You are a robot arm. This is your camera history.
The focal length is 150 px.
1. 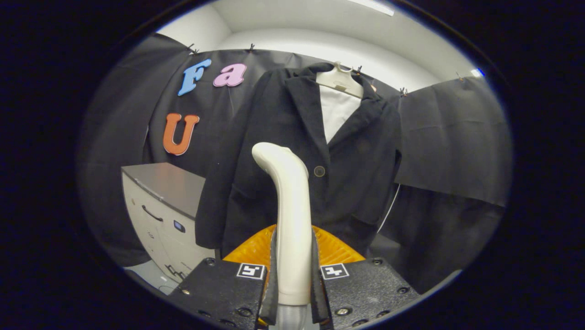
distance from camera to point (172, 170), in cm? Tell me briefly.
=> Roughly 46.4 centimetres.
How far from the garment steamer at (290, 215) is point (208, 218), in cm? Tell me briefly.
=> It's about 25.9 centimetres.
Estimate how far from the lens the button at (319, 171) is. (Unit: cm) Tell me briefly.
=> Around 27.9 centimetres.
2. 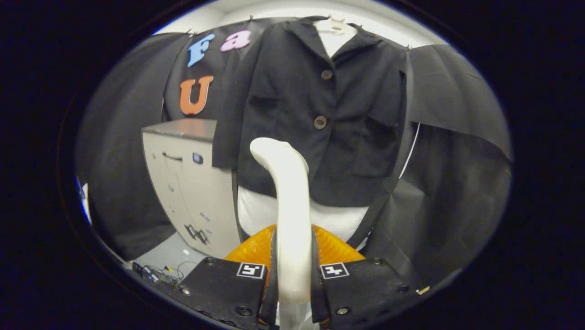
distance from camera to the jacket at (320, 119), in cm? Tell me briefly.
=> It's 28.4 centimetres away.
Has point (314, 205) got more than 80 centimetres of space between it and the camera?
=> No.
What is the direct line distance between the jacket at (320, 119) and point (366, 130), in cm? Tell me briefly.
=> Approximately 10.5 centimetres.
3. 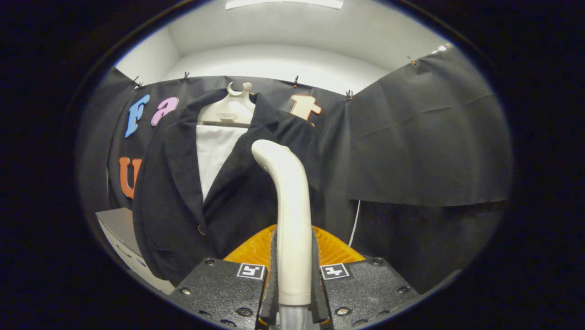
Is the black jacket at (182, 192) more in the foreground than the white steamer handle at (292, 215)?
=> No.
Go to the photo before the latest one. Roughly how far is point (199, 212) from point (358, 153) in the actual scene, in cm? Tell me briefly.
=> ~63.0 centimetres
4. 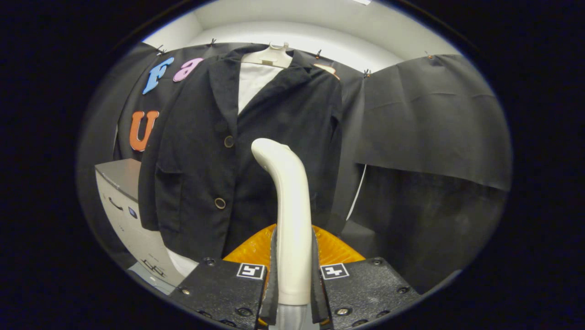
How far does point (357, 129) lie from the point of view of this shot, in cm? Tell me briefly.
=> Estimated at 85.6 centimetres.
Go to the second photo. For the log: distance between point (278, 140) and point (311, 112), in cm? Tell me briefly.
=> Roughly 9.6 centimetres in a straight line.
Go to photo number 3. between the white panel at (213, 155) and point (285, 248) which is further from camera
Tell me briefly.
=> The white panel at (213, 155) sits farther back.
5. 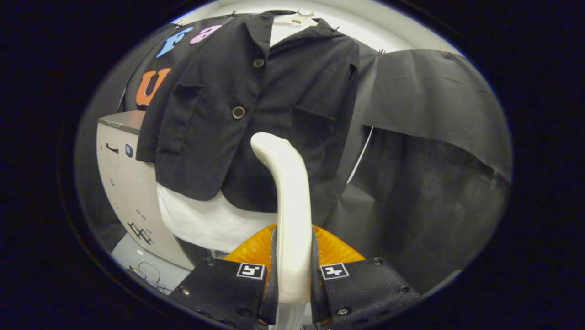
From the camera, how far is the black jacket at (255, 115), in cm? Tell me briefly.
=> Approximately 24.0 centimetres.
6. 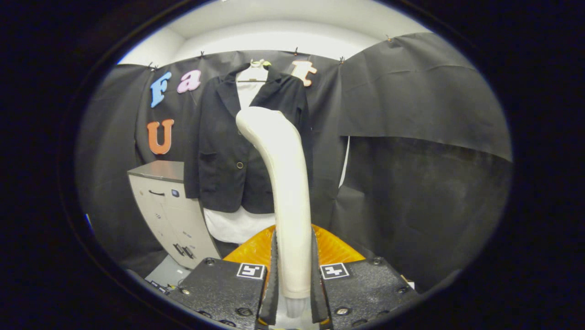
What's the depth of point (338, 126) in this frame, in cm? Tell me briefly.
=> Its depth is about 102.5 centimetres.
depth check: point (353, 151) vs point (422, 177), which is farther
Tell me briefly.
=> Point (353, 151) is farther.
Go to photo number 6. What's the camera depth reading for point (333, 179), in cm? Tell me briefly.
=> 112.5 centimetres or so.
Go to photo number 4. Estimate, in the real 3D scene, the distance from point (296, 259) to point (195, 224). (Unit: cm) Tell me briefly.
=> Approximately 26.1 centimetres.
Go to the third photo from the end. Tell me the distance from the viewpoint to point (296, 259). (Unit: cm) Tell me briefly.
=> 8.1 centimetres or so.
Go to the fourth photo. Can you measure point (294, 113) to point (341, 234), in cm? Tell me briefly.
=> Just about 94.1 centimetres.
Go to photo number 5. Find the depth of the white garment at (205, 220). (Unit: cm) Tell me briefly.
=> The white garment at (205, 220) sits about 28.0 centimetres away.
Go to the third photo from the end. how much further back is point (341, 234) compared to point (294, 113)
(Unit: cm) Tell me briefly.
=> I'd say 61.0 centimetres.
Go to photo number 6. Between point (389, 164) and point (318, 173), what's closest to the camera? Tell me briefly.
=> That would be point (389, 164).
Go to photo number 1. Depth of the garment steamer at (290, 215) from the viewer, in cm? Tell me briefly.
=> Close to 11.0 centimetres.
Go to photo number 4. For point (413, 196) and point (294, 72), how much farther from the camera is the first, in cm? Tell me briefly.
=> Looks like 21.1 centimetres.
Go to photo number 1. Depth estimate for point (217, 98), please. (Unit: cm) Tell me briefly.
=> It's about 69.1 centimetres away.
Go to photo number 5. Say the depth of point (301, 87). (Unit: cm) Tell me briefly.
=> The depth is 24.5 centimetres.
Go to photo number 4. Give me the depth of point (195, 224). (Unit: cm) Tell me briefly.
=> Around 22.4 centimetres.
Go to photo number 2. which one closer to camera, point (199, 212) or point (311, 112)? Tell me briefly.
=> It's point (311, 112).
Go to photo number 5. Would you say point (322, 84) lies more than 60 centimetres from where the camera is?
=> No.
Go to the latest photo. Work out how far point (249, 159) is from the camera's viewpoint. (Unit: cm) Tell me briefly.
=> Depth: 48.5 centimetres.
